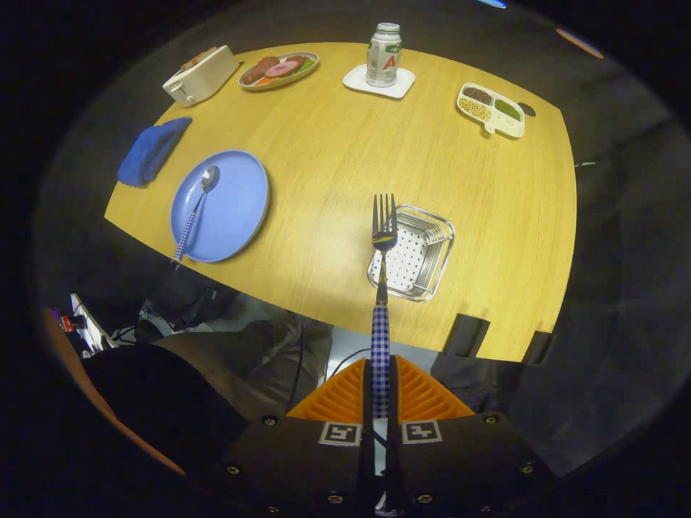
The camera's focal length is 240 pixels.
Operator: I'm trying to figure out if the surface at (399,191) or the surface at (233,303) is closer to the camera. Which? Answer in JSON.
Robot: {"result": "surface at (399,191)"}
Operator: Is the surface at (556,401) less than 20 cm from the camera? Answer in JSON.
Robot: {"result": false}
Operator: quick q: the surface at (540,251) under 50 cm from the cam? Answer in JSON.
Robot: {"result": true}
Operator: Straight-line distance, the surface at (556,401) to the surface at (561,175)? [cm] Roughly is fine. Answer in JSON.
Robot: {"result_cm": 70}
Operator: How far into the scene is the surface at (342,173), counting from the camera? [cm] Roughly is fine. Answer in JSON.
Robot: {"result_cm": 35}
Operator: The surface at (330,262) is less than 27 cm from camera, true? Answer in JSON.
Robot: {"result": false}
